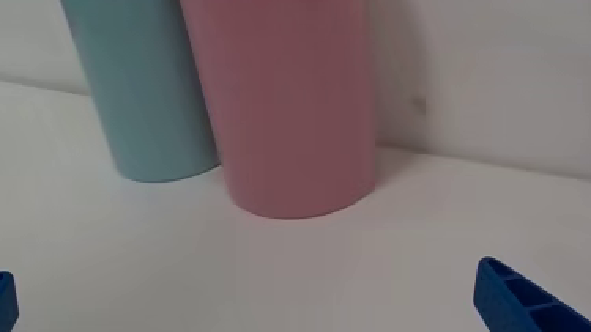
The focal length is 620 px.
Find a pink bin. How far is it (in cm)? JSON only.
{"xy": [281, 49], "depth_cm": 47.6}
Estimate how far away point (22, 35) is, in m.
0.954
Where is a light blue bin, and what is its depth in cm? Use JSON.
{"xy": [126, 25], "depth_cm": 57.6}
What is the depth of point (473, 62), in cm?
53.1
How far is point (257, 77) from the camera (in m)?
0.490
